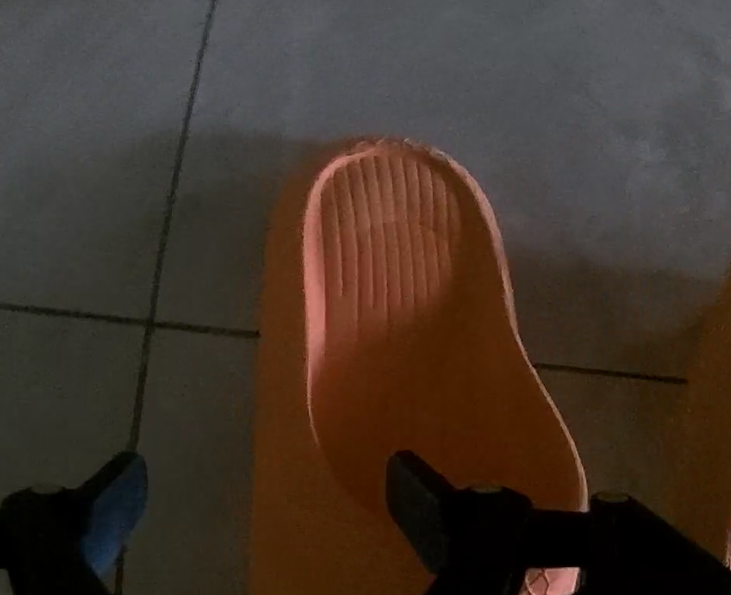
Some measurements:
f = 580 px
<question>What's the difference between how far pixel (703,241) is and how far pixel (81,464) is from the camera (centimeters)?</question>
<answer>8.0 cm</answer>
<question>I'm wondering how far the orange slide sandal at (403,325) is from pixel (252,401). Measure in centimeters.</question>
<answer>7.0 cm</answer>
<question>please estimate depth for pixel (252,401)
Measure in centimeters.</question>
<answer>22.9 cm</answer>
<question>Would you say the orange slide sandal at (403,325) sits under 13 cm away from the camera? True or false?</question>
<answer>false</answer>
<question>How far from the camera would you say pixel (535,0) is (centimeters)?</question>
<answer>31.3 cm</answer>
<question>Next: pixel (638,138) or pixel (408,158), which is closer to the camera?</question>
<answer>pixel (408,158)</answer>
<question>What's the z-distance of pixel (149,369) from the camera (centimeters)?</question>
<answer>22.4 cm</answer>
